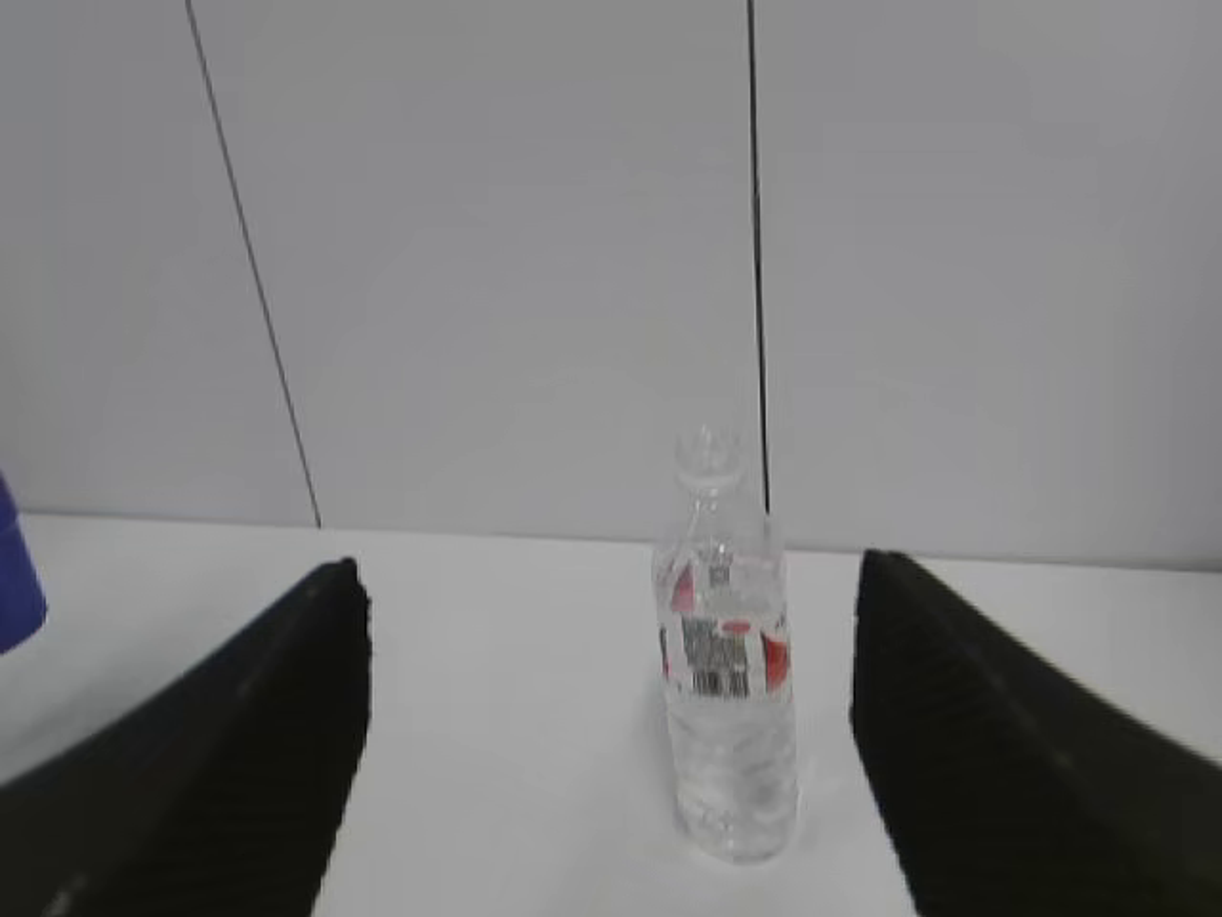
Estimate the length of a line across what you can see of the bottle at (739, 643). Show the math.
Actual size ≈ 5.5 cm
Opposite edges: (659, 650), (788, 640)
Size in the image = √((788 − 659)² + (650 − 640)²) = 129 px
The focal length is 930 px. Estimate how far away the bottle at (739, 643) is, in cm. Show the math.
Depth = focal length × actual size ÷ size in the image = 930 × 5.5 ÷ 129 = 39.7 cm
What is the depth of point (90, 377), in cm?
74.6
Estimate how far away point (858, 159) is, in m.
0.540
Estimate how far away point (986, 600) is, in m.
0.604
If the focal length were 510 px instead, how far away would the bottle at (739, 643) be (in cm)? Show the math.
Depth = focal length × actual size ÷ size in the image = 510 × 5.5 ÷ 129 = 21.7 cm
